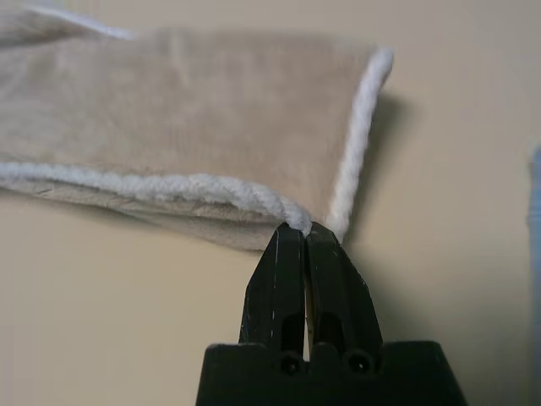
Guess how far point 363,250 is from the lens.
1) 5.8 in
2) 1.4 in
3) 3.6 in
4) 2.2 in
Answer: 1
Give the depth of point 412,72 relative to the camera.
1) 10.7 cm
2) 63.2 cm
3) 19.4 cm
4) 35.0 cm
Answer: 3
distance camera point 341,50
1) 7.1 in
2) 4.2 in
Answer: 1
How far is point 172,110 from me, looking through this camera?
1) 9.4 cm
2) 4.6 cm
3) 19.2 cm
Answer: 3
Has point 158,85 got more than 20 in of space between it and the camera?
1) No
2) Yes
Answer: 1
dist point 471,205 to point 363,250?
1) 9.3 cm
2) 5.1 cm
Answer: 2
